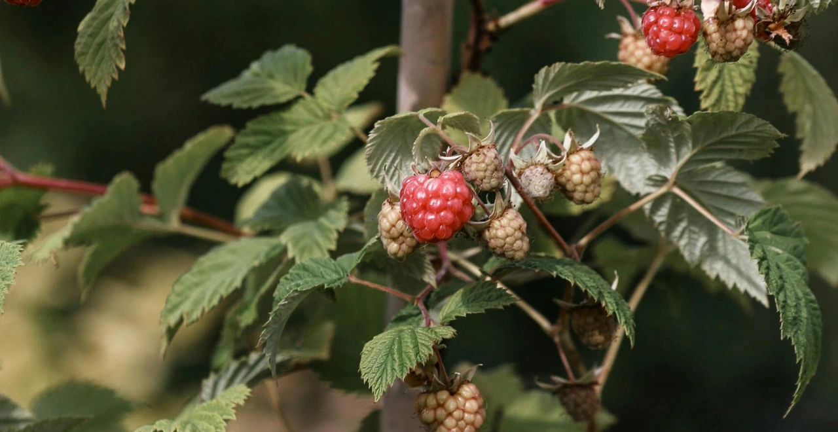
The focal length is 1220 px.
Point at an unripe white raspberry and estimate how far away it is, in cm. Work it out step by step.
Position in the image: (395, 231)
Edge pixels: (385, 201), (404, 257)
Size in pixels = sqrt((404 - 385)^2 + (257 - 201)^2) = 59 px
True size ≈ 1.5 cm
Distance = focal length * true size / size in pixels = 1220 * 1.5 / 59 = 31.0 cm
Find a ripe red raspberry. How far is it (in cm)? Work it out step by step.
Position in the image: (436, 204)
Edge pixels: (407, 225), (467, 183)
Size in pixels = sqrt((467 - 407)^2 + (225 - 183)^2) = 73 px
True size ≈ 1.7 cm
Distance = focal length * true size / size in pixels = 1220 * 1.7 / 73 = 28.4 cm
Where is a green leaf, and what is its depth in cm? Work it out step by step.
Position in the image: (789, 287)
Edge pixels: (768, 209), (802, 395)
Size in pixels = sqrt((802 - 768)^2 + (395 - 209)^2) = 189 px
True size ≈ 4.9 cm
Distance = focal length * true size / size in pixels = 1220 * 4.9 / 189 = 31.6 cm
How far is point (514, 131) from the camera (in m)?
0.35
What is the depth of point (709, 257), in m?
0.35
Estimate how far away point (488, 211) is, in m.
0.30
